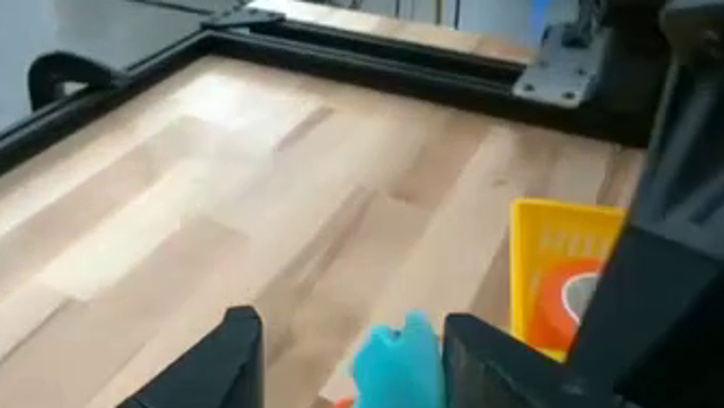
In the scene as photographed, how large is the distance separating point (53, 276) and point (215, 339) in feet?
1.05

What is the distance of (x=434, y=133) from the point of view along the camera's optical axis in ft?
1.80

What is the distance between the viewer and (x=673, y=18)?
0.414 feet

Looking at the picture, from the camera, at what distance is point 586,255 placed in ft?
1.19

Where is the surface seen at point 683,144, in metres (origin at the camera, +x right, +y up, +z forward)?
(0.056, 0.010, 0.129)

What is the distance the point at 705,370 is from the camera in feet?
0.39

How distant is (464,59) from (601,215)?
0.30 meters

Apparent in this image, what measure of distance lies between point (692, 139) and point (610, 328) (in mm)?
37

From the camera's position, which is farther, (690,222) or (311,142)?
(311,142)

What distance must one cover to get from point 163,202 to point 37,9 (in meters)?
3.17

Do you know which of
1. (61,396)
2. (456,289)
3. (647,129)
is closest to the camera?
(61,396)

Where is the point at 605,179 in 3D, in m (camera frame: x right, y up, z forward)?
(0.167, 0.017, 0.506)

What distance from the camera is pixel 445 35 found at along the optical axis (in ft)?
2.29

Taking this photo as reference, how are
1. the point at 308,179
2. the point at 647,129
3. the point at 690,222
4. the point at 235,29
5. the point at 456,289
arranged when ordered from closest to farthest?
1. the point at 690,222
2. the point at 456,289
3. the point at 308,179
4. the point at 647,129
5. the point at 235,29

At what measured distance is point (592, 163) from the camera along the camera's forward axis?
1.717 ft

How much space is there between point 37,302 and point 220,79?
0.30 m

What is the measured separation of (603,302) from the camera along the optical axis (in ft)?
0.41

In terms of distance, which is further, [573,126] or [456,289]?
[573,126]

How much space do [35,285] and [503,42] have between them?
49.1 centimetres

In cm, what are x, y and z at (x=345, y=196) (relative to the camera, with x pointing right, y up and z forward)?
(-1.2, 0.5, 46.4)

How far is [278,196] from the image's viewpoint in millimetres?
458

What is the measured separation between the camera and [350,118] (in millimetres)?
561
